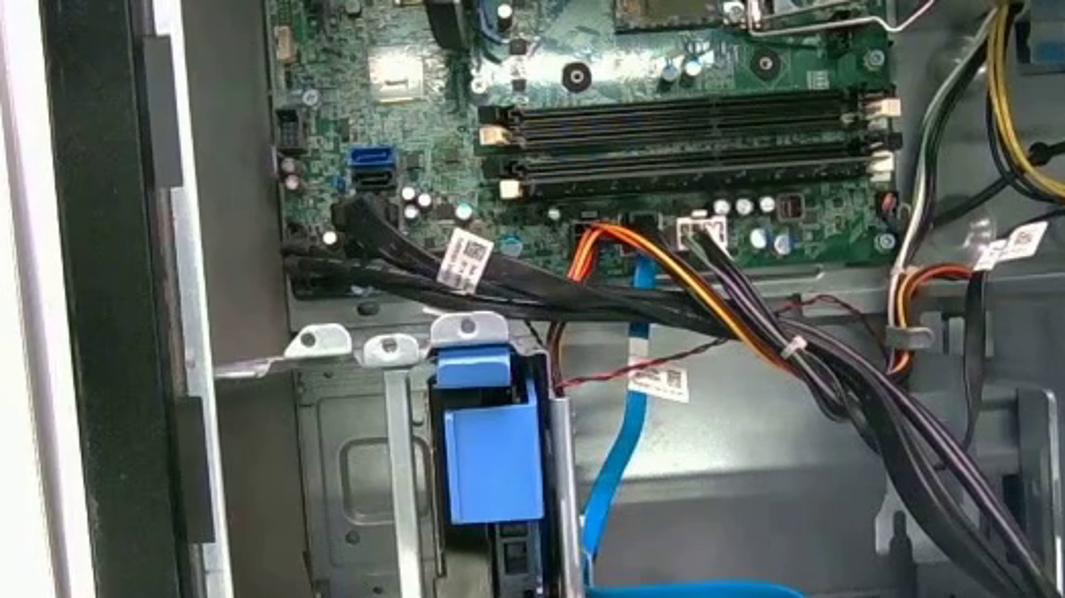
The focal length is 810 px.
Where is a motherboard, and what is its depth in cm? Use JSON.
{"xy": [525, 49], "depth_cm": 31.9}
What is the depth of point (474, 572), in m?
0.19
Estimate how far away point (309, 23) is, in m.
0.32
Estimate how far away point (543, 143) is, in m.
0.31
